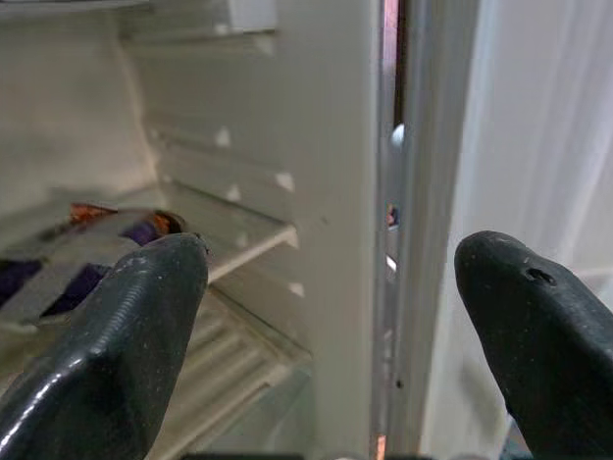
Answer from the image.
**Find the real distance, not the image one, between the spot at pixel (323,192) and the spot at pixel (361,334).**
15.3cm.

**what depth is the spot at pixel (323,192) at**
34.6cm.

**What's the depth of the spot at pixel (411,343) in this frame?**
36.9cm.

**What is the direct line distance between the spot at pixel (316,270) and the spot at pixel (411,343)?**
11.3cm.

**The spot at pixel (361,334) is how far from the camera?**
40.1cm.

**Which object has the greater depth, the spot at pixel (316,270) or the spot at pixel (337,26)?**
The spot at pixel (316,270).

